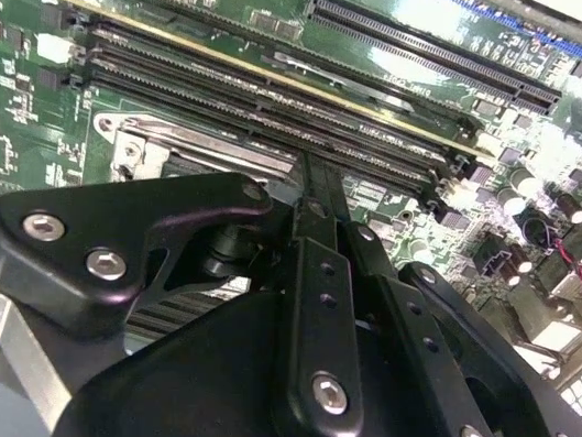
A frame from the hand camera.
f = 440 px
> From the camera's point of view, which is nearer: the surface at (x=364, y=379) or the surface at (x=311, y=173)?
The surface at (x=364, y=379).
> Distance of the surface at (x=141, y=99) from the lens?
0.156 metres.
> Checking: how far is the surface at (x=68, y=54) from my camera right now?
0.137 metres.
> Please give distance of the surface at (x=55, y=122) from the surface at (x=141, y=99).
0.040 metres.
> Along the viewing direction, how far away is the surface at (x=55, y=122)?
0.167 metres.
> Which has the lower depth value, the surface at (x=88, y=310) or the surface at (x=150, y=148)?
The surface at (x=88, y=310).
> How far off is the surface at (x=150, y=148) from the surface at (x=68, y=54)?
0.042 metres.
